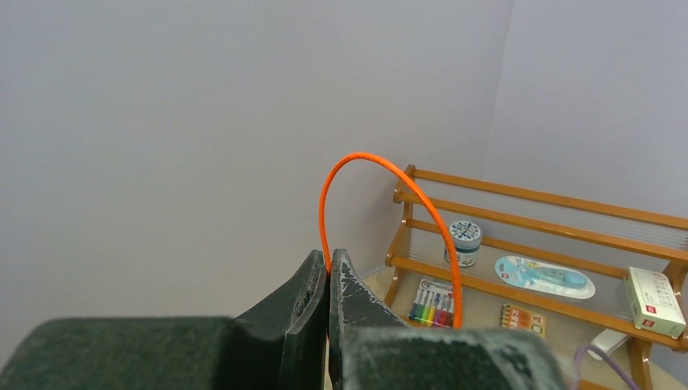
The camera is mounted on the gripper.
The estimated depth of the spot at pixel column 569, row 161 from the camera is 73 cm.
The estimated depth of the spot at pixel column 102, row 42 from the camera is 39 cm.
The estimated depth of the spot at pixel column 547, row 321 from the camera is 73 cm.
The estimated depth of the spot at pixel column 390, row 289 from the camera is 80 cm.
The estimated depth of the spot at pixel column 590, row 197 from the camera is 72 cm.
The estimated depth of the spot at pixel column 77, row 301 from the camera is 54 cm.
